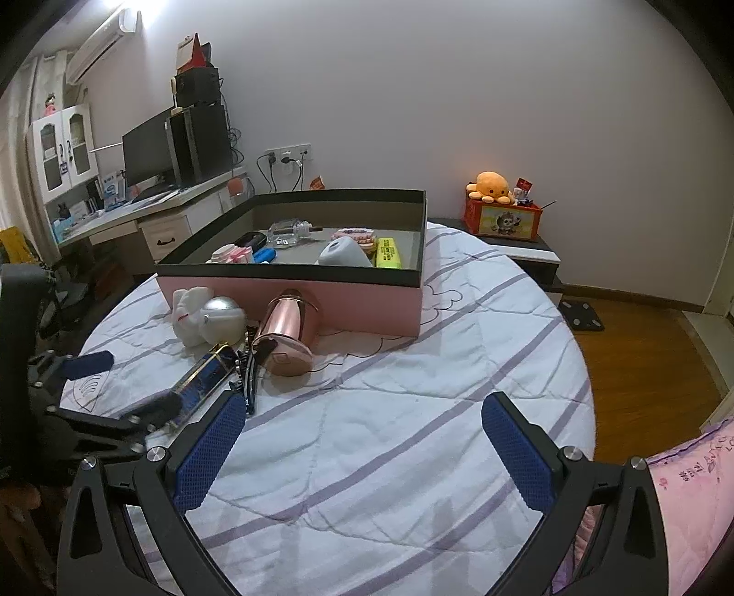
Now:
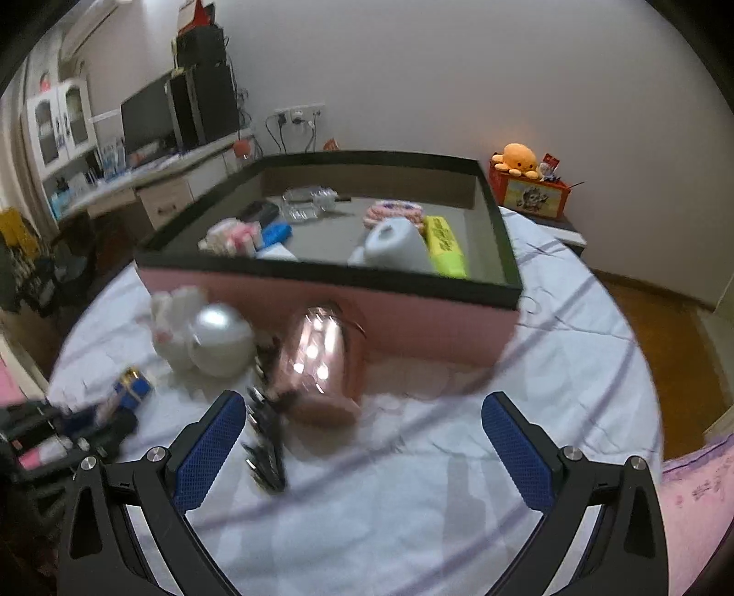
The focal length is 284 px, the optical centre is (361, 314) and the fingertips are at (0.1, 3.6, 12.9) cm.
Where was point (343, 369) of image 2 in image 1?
[300, 327]
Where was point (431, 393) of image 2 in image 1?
[366, 352]
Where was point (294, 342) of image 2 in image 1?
[270, 316]
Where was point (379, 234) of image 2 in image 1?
[329, 247]
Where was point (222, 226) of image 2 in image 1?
[223, 249]
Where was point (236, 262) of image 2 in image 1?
[233, 267]
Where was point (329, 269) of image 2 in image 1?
[294, 268]
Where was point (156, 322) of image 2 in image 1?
[176, 309]
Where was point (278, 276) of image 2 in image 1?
[262, 277]
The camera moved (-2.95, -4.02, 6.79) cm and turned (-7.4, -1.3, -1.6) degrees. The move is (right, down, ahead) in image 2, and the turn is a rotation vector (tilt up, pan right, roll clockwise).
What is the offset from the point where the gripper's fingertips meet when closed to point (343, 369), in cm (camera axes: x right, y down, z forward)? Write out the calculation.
Match in image 1: (300, 327)
Lens distortion: small
Without the rotation = (300, 327) rotated by (7.4, 1.3, 1.6) degrees = (307, 289)
Disparity in y = 289 − 369 = -80 px
Pixels from centre = 289 − 314 = -25 px
Depth = (focal length × move down − pixels from centre × move ahead) ÷ disparity = (284 × (-4.02) − (-25) × 6.79) ÷ (-80) = (-1141.68 − (-169.75)) ÷ (-80) = -971.93 ÷ (-80) = 12.1 cm
Right of the camera = (x − centre x) × depth ÷ focal length = (343 − 361) × 12.1 ÷ 284 = -0.8 cm
Down from the camera = (y − centre y) × depth ÷ focal length = (369 − 314) × 12.1 ÷ 284 = 2.3 cm
From the fingertips = (right, down, depth) − fingertips = (-0.8, 2.3, 12.1) − (0.1, 3.6, 12.9) = (-0.9, -1.3, -0.8) cm
Is that point where the fingertips would close? maybe
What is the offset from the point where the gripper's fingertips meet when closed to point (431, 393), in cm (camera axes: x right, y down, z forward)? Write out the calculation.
Match in image 1: (366, 352)
Lens distortion: small
Without the rotation = (366, 352) rotated by (7.4, 1.3, 1.6) degrees = (372, 315)
Disparity in y = 315 − 393 = -78 px
Pixels from centre = 315 − 314 = 1 px
Depth = (focal length × move down − pixels from centre × move ahead) ÷ disparity = (284 × (-4.02) − 1 × 6.79) ÷ (-78) = (-1141.68 − 6.79) ÷ (-78) = -1148.47 ÷ (-78) = 14.7 cm
Right of the camera ≈ 3.8 cm
Down from the camera ≈ 4.3 cm
From the fingertips = (right, down, depth) − fingertips = (3.8, 4.3, 14.7) − (0.1, 3.6, 12.9) = (3.7, 0.7, 1.8) cm
Is that point where the fingertips would close? no
